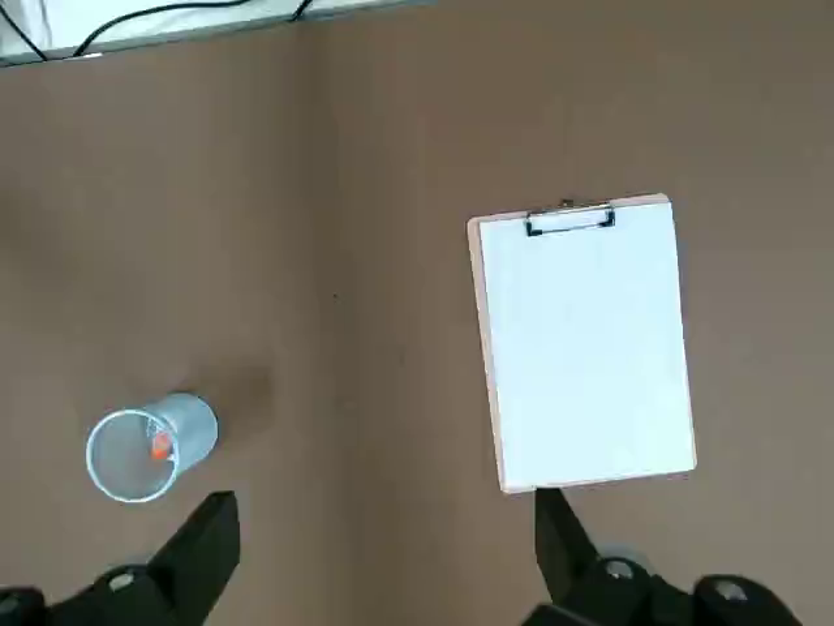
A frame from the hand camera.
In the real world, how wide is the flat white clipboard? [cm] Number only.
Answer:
22.3
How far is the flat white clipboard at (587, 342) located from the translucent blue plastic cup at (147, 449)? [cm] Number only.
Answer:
49.2
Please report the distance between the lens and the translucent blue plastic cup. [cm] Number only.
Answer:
53.8
